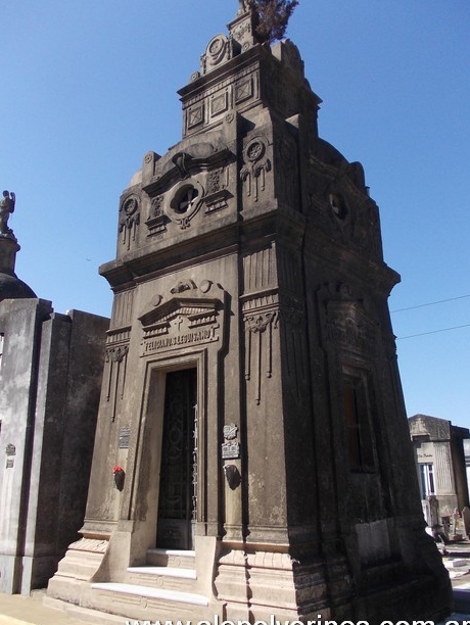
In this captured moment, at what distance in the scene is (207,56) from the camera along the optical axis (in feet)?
38.8

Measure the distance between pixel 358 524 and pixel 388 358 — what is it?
338 cm

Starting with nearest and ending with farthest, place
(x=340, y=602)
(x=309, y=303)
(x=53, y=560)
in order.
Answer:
(x=340, y=602) → (x=309, y=303) → (x=53, y=560)

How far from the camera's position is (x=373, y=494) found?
28.8 ft

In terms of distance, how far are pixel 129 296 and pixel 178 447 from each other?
9.79 ft

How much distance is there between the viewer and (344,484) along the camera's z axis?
7.87m

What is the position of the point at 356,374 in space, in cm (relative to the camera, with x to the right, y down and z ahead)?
(209, 107, 945)

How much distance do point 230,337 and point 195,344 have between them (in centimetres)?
68

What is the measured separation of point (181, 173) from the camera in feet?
32.7

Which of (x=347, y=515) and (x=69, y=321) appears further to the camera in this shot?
(x=69, y=321)

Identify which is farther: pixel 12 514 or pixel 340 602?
pixel 12 514

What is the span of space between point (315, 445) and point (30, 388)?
20.0 feet

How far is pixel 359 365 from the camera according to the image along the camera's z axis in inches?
368

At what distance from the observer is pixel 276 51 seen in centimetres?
1175

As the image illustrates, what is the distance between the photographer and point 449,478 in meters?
25.9

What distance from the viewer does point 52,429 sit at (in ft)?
34.6

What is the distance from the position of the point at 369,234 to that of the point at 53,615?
8.71m

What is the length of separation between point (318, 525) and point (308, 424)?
1.33m

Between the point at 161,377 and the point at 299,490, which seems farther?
the point at 161,377

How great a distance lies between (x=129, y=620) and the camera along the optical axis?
7390mm

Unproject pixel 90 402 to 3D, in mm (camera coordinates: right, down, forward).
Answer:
(-2942, 1841, 11236)

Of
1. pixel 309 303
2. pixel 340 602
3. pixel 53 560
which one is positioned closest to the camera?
pixel 340 602

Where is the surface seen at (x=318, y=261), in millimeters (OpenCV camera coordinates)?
(1384, -840, 9115)
